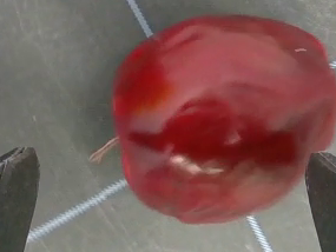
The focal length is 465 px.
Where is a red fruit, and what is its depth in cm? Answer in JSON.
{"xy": [223, 119], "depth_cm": 15.1}
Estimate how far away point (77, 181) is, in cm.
21.5
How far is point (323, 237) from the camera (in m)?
0.136
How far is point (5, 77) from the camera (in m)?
0.206
